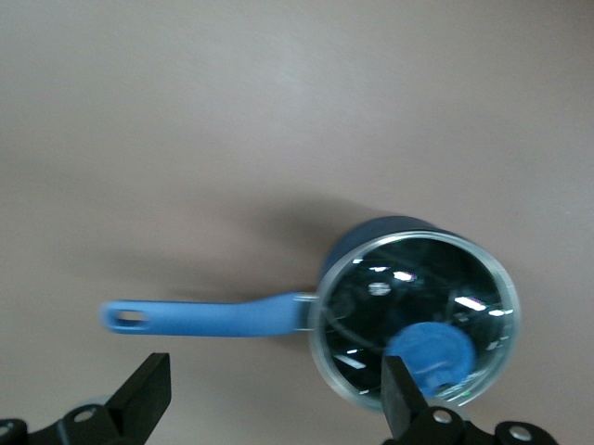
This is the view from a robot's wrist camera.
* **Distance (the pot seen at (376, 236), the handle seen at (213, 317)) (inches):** 5.9
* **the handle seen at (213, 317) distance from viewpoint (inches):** 11.8
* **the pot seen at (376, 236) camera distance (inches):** 11.8
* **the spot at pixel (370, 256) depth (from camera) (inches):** 12.5
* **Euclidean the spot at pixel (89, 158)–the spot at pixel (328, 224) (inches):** 10.1
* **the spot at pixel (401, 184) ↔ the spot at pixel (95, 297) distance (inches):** 14.1
